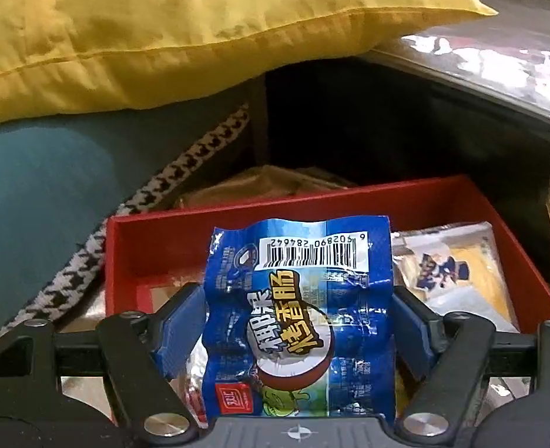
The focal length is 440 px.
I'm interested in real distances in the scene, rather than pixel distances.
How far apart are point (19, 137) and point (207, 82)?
0.420ft

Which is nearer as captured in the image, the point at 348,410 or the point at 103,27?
the point at 348,410

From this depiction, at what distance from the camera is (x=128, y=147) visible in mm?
294

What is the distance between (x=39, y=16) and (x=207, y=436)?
25.9 cm

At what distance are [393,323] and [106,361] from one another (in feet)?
0.29

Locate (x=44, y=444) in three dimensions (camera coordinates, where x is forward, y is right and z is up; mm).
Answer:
(53, -35, -33)

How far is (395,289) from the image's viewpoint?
0.14 metres

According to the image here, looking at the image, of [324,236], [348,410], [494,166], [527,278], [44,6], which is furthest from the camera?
[494,166]

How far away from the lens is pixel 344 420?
6.5 centimetres

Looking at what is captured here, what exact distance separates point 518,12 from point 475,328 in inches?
16.92

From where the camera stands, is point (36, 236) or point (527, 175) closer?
point (36, 236)

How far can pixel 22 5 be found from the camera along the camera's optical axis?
214mm

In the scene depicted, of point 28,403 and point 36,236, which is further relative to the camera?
point 36,236

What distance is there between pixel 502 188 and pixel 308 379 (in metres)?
0.27

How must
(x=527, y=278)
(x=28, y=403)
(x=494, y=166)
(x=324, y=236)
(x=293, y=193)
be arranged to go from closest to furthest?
1. (x=28, y=403)
2. (x=324, y=236)
3. (x=527, y=278)
4. (x=494, y=166)
5. (x=293, y=193)

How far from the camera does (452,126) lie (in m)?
0.31

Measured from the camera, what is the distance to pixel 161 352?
0.331 feet

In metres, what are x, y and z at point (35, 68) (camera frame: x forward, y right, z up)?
(0.228, -0.148, 0.092)

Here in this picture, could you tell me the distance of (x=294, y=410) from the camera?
13.2 centimetres

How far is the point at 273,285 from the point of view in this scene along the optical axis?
14.5cm

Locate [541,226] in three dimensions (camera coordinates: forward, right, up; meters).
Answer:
(0.322, 0.224, -0.005)

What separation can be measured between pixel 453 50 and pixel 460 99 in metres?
0.05

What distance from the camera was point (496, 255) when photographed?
0.949ft
